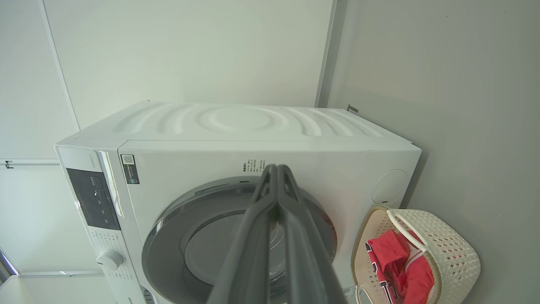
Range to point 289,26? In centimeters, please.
80.1 centimeters
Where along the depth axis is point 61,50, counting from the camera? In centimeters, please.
70.0 centimeters
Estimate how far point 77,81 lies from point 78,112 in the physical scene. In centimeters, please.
12.4 centimeters
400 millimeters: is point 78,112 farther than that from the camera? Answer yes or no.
yes
